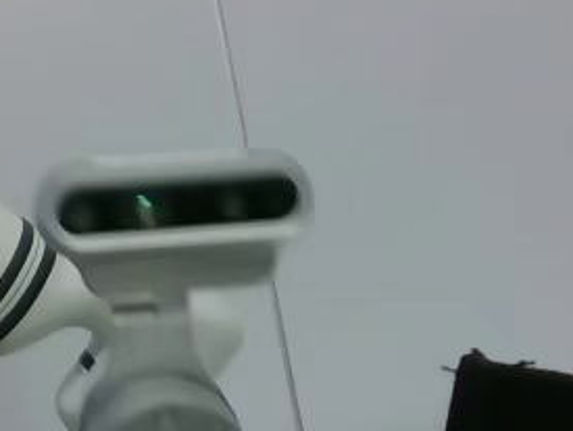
Quick one: depth of the point at (307, 313)?
Answer: around 0.861m
Please tell me the depth of the point at (17, 80) as seen from the camera.
Answer: around 0.818m
What's the distance from my viewpoint to the point at (367, 59)?
Answer: around 0.847m
Give me the range from the camera to the point at (296, 48).
Answer: around 0.840m
